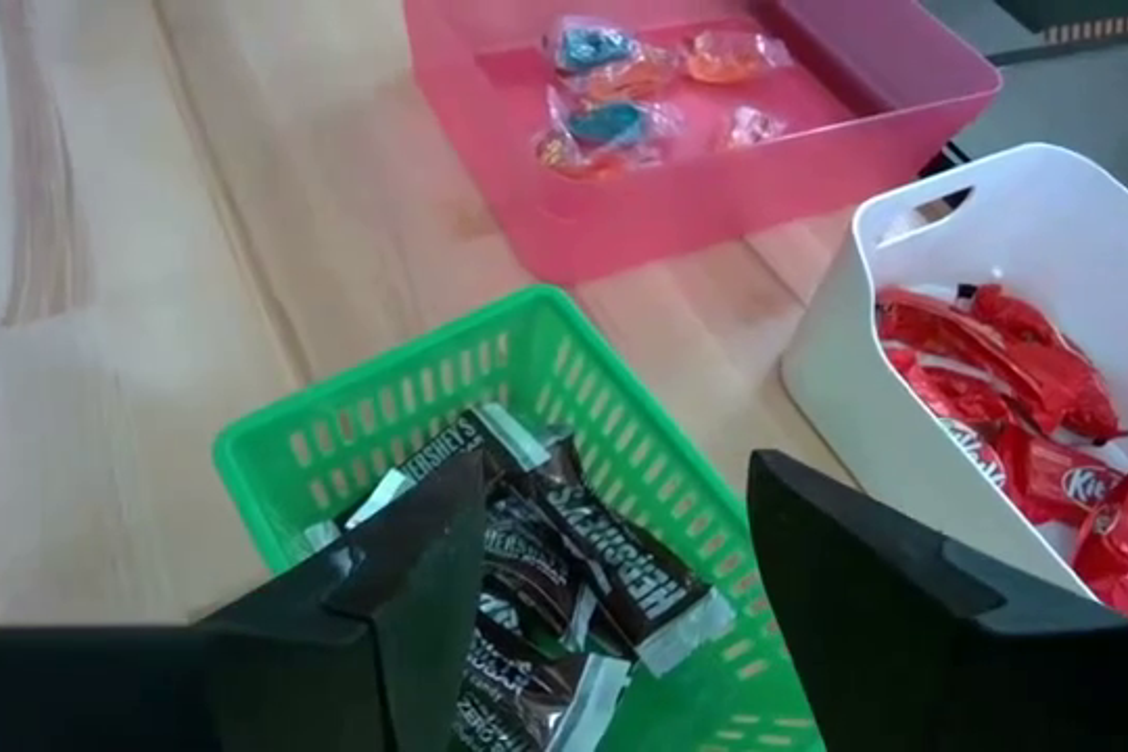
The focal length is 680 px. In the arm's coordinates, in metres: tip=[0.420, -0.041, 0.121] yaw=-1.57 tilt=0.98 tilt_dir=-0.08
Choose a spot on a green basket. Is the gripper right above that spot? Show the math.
Green basket: at (324, 450)
Spot straight below the gripper: (564, 641)
Offset right in the image: about -0.074 m
Offset up in the image: about 0.049 m
Image right, in the arm's axes = (cos(yaw), sin(yaw)) = (cos(-1.57), sin(-1.57)) = (0.001, -1.000)
Image up, in the arm's axes = (-sin(yaw), cos(yaw)) = (1.000, 0.001)
Move = offset right * image right + offset up * image up = -0.074 * (0.001, -1.000) + 0.049 * (1.000, 0.001) = (0.049, 0.074) m
New position = tip + move = (0.420, -0.041) + (0.049, 0.074) = (0.469, 0.033) m
Length of the move = sqrt(0.049^2 + 0.074^2) = 0.089 m
Lined up (within 0.02 m)? 0.089 >= 0.02, so no
